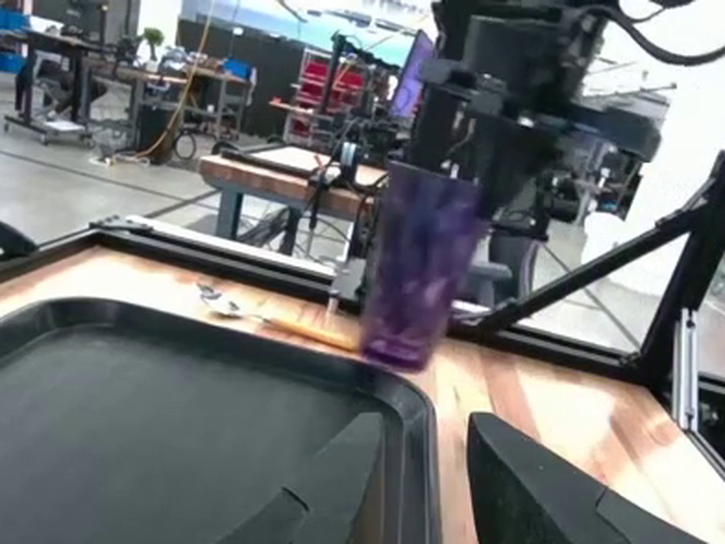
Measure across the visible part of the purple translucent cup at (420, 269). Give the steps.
Real size ≈ 7.3 cm
Edge pixels: (374, 260), (462, 278)
Apparent size = √((462 - 374)² + (278 - 260)²) = 90 px
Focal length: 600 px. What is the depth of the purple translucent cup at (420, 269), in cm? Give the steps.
Depth = focal length × real size / apparent size = 600 × 7.3 / 90 = 48.7 cm
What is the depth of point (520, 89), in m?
0.400
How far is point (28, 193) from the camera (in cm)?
371.0
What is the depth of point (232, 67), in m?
5.015
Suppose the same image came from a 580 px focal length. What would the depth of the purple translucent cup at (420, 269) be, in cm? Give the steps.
Depth = focal length × real size / apparent size = 580 × 7.3 / 90 = 47.0 cm
